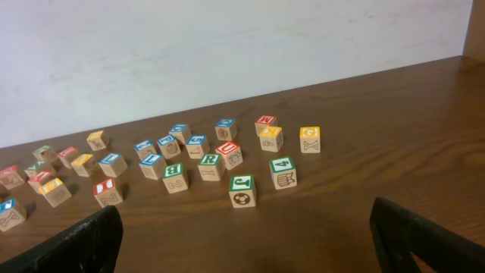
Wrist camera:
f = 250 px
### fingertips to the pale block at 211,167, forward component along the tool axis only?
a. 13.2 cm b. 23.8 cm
b

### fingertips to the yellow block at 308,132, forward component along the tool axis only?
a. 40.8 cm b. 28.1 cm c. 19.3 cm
b

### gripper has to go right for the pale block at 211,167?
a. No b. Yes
a

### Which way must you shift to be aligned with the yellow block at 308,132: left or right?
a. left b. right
b

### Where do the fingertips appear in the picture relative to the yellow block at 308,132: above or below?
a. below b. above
a

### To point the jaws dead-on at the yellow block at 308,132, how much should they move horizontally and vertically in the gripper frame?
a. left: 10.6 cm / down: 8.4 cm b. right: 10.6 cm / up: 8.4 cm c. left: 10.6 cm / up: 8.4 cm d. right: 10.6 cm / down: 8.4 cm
d

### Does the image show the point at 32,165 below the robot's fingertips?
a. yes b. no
b

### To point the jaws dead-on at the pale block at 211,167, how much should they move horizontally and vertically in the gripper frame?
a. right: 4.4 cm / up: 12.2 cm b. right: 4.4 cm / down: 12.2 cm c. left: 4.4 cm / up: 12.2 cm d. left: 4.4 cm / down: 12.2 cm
d

